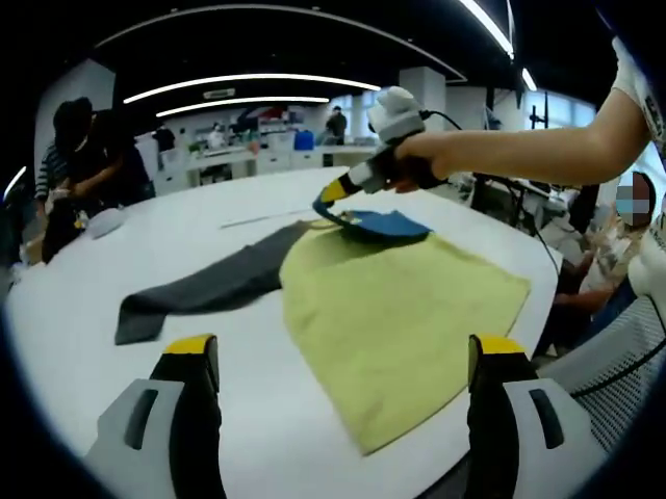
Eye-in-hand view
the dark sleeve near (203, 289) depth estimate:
276 mm.
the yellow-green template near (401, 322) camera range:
252 mm.
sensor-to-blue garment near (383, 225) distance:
482 mm.
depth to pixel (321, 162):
2496 mm.
